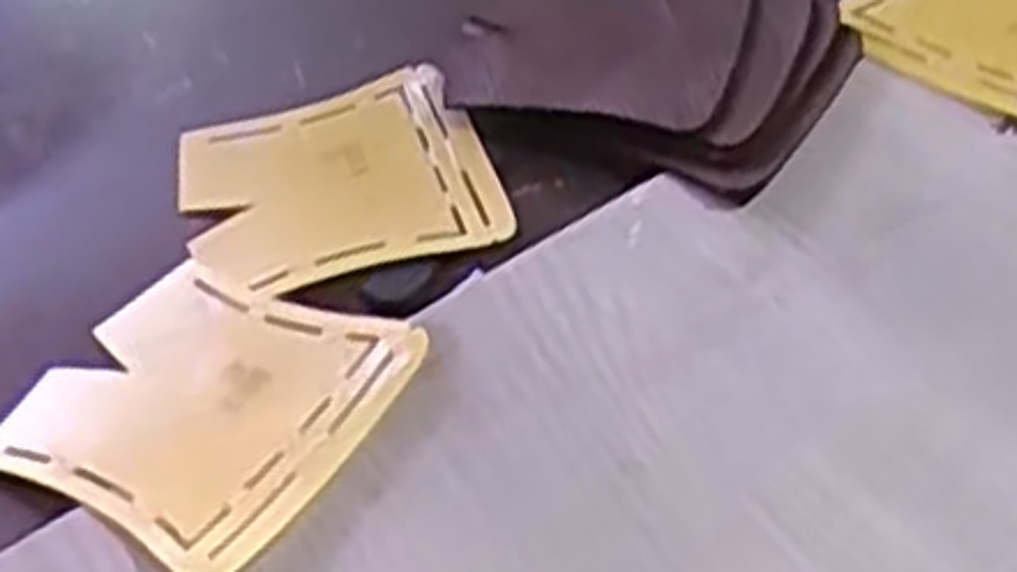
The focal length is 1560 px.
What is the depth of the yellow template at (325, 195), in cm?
40.2
